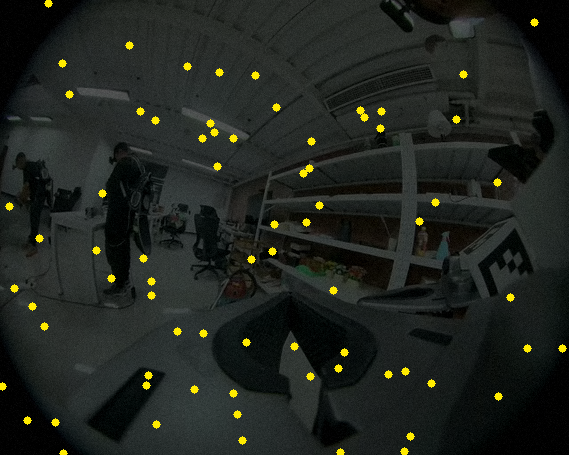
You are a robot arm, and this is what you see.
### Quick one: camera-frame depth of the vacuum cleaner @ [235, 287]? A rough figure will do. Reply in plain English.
About 1.2 m.

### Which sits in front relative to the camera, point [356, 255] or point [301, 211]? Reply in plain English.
point [356, 255]

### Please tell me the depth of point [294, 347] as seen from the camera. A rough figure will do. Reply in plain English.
Roughly 1.0 m from the viewpoint.

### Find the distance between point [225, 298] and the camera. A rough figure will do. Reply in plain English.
Close to 1.1 m.

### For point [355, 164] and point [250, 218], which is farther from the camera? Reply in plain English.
I'd go with point [250, 218].

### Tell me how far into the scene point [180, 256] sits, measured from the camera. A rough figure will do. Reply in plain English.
It's about 2.5 m away.

